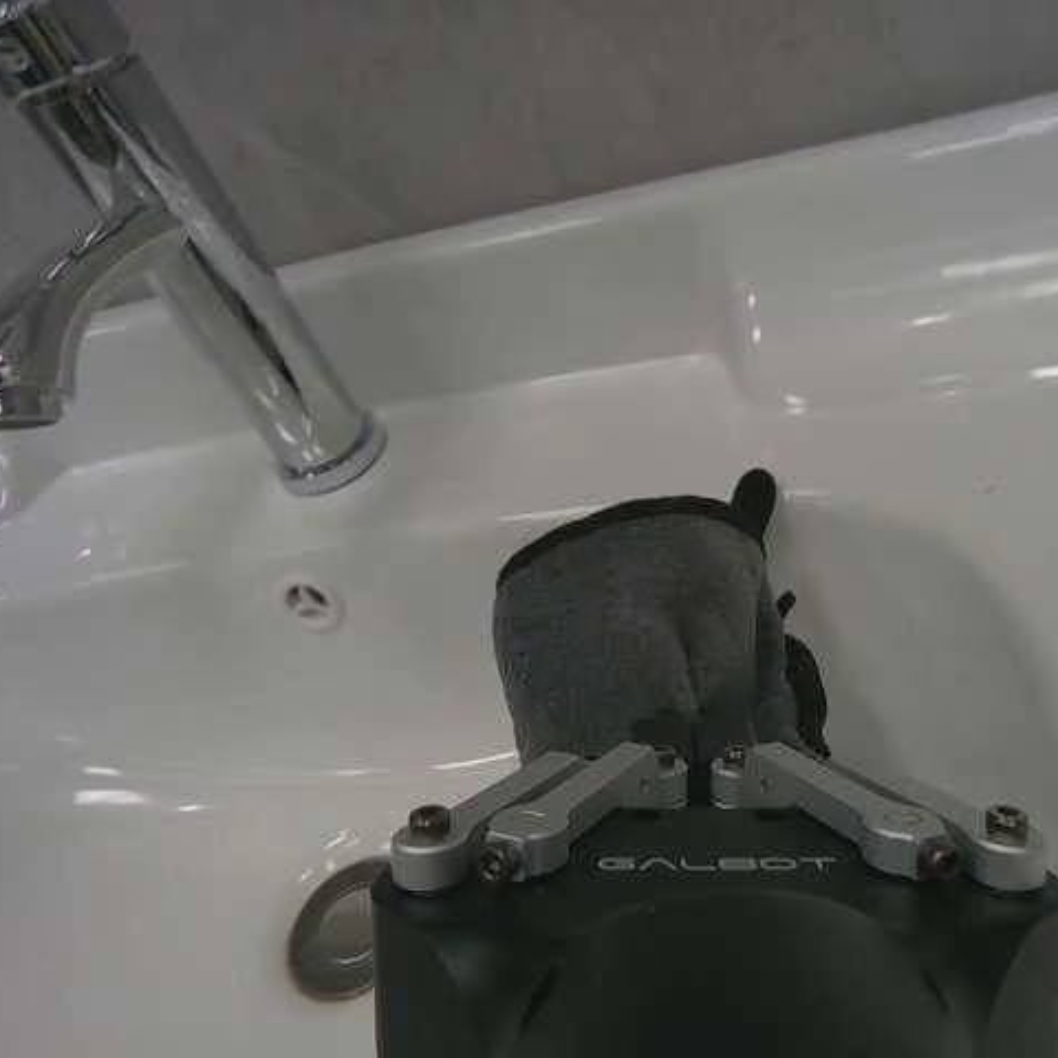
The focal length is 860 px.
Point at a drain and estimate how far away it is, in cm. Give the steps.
Position in the image: (329, 942)
Opposite edges: (326, 999), (341, 870)
Size in pixels = sqrt((341 - 326)**2 + (999 - 870)**2) = 130 px
True size ~ 5.1 cm
Depth = focal length * true size / size in pixels = 860 * 5.1 / 130 = 33.7 cm
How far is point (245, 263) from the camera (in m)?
0.321
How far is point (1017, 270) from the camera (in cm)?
32.0
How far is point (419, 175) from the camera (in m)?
0.368
